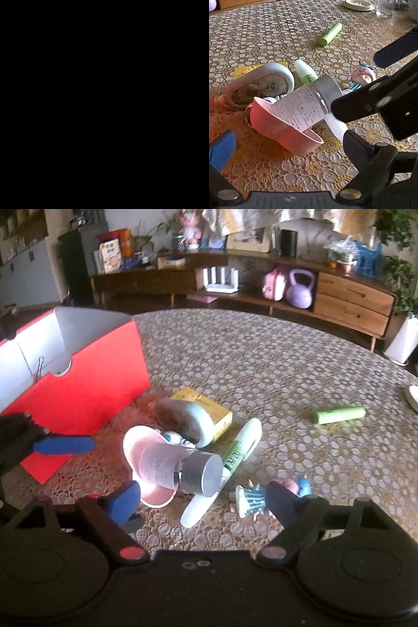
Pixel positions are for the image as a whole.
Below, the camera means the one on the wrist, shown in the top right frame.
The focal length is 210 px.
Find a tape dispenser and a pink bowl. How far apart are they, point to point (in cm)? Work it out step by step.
Tape dispenser: at (264, 87), depth: about 23.8 cm
Pink bowl: at (289, 129), depth: about 17.1 cm
Offset across the image: about 4.4 cm
Depth offset = 23.8 - 17.1 = 6.7 cm
Straight-line distance = sqrt(offset across the image^2 + depth offset^2) = sqrt(4.4^2 + 6.7^2) = 8.0 cm
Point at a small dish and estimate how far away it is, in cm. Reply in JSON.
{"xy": [357, 4], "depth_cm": 53.1}
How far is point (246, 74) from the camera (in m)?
0.234
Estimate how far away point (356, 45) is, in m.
0.362
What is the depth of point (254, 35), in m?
0.407
